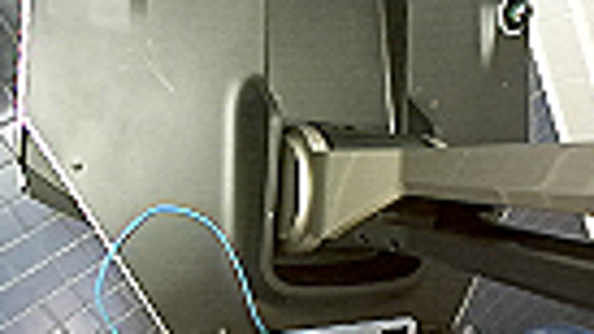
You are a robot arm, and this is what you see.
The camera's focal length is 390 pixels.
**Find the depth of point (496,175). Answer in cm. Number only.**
20.7

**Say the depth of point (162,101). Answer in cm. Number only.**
37.2

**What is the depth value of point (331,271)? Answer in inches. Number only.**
16.2

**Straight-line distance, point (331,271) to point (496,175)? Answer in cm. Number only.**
24.0

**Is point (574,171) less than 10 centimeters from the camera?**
no

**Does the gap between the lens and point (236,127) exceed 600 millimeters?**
no

